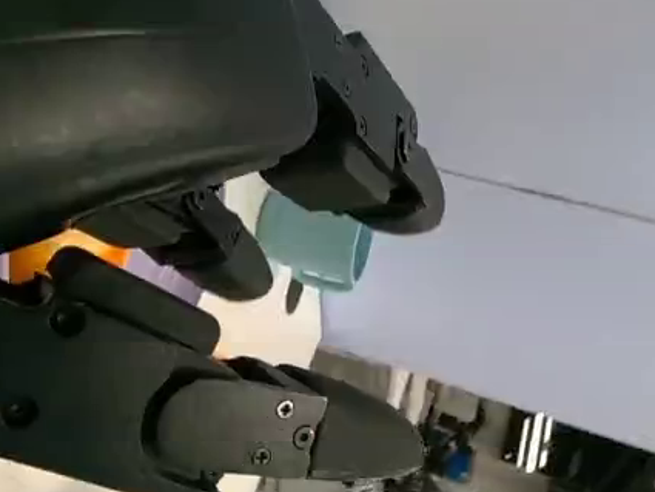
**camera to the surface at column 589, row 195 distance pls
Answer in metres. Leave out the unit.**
0.563

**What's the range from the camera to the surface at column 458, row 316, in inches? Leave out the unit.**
29.6

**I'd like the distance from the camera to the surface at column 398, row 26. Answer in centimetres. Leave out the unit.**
52.2

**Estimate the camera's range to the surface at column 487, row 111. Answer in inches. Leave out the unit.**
21.4

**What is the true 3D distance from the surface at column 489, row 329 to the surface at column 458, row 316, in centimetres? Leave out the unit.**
4.0

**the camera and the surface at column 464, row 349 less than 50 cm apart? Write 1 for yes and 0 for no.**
0

